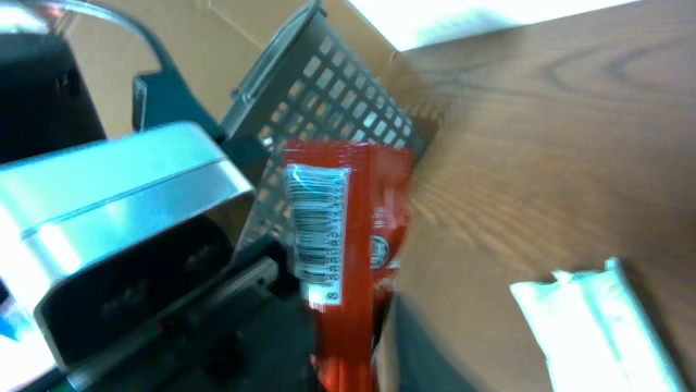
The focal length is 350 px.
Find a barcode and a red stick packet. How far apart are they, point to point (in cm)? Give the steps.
Barcode: at (318, 184), depth ≈ 7.7 cm
Red stick packet: at (346, 179), depth ≈ 7.6 cm
Offset in the image plane ≈ 0.6 cm
Depth offset = 7.7 - 7.6 = 0.1 cm
Total distance = √(offset in the image plane² + depth offset²) = √(0.6² + 0.1²) = 0.6 cm
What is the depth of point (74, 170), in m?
0.06
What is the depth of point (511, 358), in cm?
31.0
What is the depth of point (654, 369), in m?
0.22
